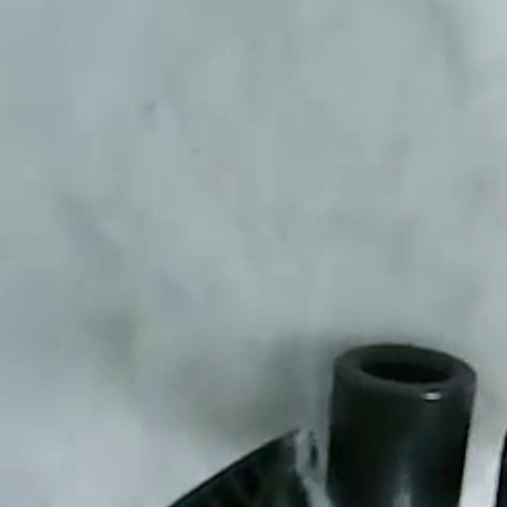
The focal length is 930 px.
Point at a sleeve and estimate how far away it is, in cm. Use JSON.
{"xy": [402, 499], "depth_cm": 12.0}
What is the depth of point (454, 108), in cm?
11.8
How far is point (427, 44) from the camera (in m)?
0.115
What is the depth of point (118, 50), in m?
0.116
